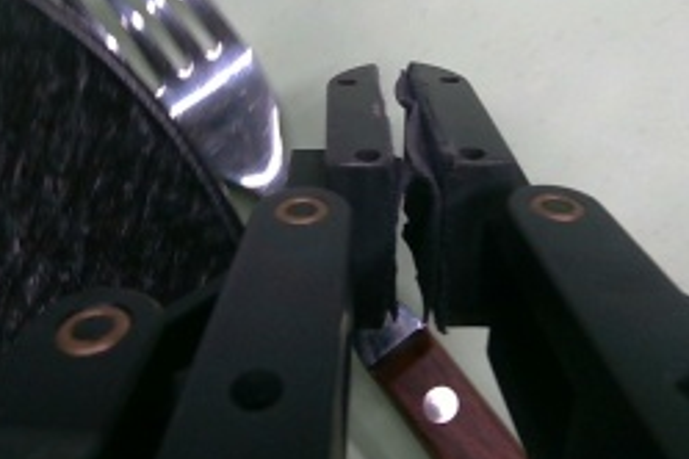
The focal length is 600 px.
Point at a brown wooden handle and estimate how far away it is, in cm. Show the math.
Position in the image: (471, 443)
Opposite edges: (422, 439), (479, 396)
Size in the image = √((479 − 422)² + (439 − 396)²) = 71 px
Physical size ≈ 1.2 cm
Depth = focal length × physical size ÷ size in the image = 600 × 1.2 ÷ 71 = 10.1 cm
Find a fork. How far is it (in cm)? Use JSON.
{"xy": [211, 89], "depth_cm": 11.9}
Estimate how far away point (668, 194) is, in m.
0.128
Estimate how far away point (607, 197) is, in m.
0.126
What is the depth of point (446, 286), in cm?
8.3
